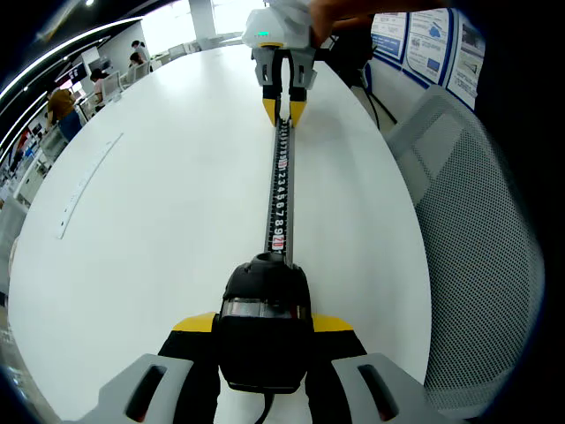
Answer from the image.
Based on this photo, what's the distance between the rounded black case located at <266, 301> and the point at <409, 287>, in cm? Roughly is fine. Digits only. 17
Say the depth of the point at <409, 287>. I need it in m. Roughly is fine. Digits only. 0.15
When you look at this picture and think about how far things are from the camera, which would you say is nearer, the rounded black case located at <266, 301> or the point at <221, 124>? rounded black case located at <266, 301>
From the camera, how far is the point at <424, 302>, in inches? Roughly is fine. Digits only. 5
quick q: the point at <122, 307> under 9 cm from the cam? No.
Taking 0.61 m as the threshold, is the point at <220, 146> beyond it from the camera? No.
